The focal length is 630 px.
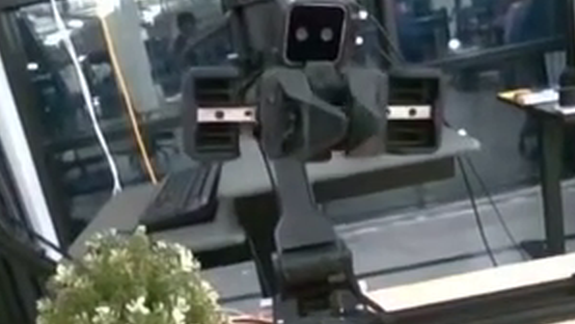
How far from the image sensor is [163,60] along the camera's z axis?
3.626 m

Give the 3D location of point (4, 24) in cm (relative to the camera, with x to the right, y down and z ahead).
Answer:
(-160.5, -77.7, 356.8)

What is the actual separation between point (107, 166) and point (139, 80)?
0.548m

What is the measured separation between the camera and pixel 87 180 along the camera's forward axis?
369.7cm

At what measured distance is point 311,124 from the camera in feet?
1.433

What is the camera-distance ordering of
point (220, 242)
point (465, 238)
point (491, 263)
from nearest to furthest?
1. point (220, 242)
2. point (491, 263)
3. point (465, 238)

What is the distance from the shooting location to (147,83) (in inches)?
143.54

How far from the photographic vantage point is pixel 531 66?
11.872ft

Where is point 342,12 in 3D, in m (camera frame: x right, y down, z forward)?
(0.040, -0.108, 0.472)

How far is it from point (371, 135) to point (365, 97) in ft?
0.087

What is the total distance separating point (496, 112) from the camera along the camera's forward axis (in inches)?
144.20

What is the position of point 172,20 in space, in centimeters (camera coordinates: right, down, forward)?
(-65.0, -79.0, 359.7)

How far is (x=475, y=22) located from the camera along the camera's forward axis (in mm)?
3593

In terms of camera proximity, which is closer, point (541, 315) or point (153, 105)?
point (541, 315)

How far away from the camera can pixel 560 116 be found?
7.598 feet

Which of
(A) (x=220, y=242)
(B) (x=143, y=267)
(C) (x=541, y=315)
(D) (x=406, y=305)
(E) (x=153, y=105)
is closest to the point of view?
(B) (x=143, y=267)

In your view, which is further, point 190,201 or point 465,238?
point 465,238

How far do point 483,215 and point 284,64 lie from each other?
327.3cm

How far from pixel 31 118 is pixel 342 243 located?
3.298m

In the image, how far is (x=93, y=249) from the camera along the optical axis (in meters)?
0.602

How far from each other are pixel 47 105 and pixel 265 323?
318.2 cm

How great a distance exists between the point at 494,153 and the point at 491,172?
0.114m

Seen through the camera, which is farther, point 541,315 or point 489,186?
point 489,186
